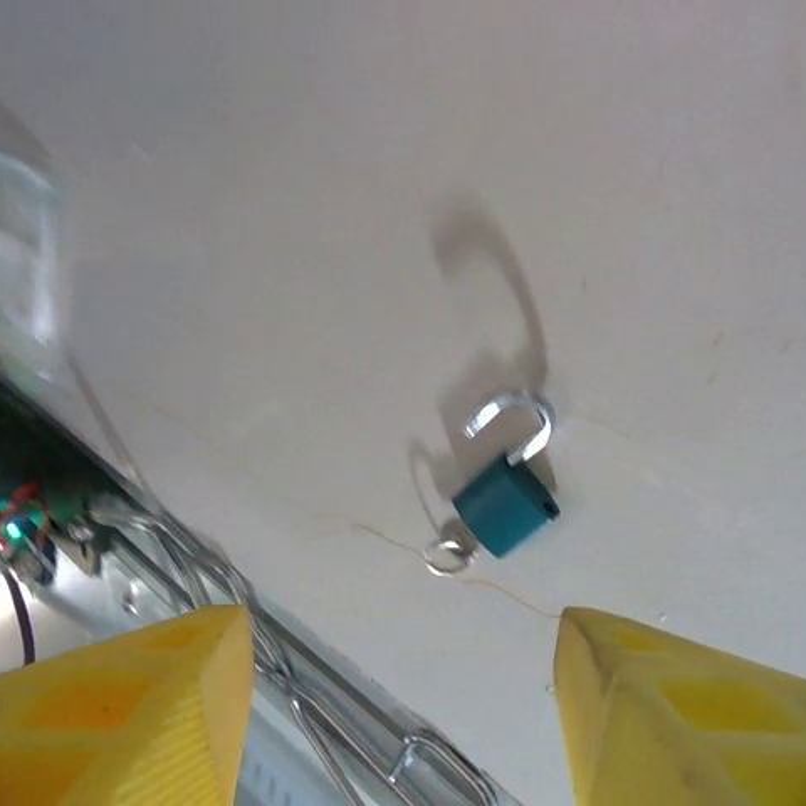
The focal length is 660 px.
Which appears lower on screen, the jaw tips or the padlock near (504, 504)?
the jaw tips
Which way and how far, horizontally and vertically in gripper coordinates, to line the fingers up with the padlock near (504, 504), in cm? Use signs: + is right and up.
3.0, -4.2
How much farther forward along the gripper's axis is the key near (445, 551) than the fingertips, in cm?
11.1
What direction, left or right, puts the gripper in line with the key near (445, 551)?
right
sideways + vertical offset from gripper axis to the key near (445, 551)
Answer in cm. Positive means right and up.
1.5, -7.5
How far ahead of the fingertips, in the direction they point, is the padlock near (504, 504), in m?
0.092
